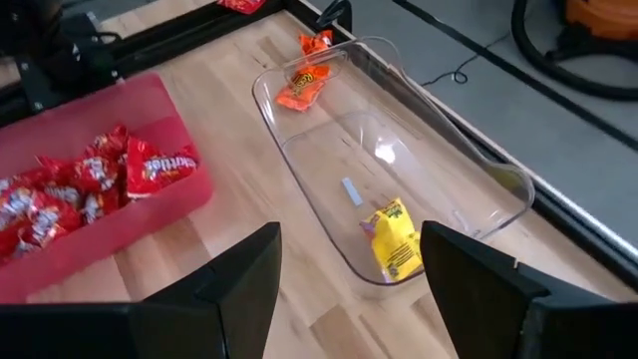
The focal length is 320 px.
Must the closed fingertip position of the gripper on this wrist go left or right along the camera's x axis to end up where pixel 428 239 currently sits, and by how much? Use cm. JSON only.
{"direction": "right", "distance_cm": 2.1}

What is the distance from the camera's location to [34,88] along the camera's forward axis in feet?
1.524

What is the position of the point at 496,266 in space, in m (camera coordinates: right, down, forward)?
(0.038, 0.019, 0.072)

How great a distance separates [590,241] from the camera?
33.3cm

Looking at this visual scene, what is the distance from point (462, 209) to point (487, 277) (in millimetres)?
325

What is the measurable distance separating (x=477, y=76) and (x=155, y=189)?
1.780 meters

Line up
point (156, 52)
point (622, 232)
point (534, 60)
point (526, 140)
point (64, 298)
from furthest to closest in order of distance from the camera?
point (534, 60)
point (526, 140)
point (622, 232)
point (156, 52)
point (64, 298)

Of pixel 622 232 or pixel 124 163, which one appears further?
pixel 622 232

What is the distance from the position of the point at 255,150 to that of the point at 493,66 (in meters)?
1.777

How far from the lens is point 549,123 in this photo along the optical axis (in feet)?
5.058

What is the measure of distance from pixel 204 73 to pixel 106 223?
11.44 inches

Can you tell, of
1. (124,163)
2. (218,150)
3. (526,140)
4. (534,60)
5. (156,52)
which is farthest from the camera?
(534,60)

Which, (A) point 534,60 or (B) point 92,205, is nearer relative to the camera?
(B) point 92,205

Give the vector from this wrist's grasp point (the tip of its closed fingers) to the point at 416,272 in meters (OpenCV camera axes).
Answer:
(0.082, 0.076, 0.218)

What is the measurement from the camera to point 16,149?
387 mm

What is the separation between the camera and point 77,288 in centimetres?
33.6

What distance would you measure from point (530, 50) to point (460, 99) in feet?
1.735

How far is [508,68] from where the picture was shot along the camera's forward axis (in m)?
1.746

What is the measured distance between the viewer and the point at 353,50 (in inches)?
19.80

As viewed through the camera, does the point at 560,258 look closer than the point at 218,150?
Yes

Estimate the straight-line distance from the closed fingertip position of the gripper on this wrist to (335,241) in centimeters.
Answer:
25.1

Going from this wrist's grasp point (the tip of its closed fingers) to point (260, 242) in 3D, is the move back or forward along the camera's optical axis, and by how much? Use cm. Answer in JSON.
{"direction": "back", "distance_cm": 2.4}

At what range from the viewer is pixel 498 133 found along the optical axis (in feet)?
4.972

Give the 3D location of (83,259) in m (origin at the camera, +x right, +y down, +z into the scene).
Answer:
(-0.253, 0.084, 0.334)

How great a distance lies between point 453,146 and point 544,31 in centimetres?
199.7

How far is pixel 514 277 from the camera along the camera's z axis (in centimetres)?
6.7

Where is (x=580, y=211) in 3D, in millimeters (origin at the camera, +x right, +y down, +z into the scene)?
(280, 36, 351)
